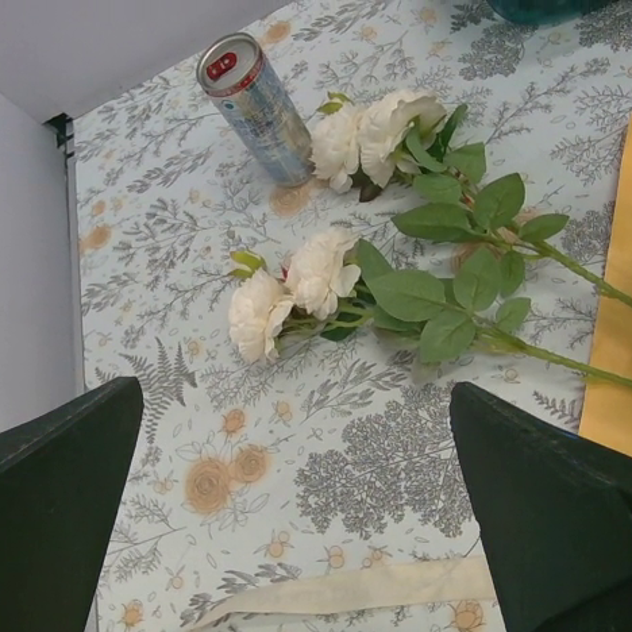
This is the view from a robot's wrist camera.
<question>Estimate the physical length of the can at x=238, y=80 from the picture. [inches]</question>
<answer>5 inches</answer>
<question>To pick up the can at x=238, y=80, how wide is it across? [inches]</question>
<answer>2 inches</answer>
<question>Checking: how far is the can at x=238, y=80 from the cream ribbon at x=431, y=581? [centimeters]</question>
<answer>37 centimeters</answer>
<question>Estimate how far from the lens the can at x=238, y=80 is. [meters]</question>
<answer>0.37 meters</answer>
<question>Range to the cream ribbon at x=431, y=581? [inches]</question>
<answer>14 inches</answer>
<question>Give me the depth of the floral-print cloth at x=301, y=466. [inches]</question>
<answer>16 inches</answer>
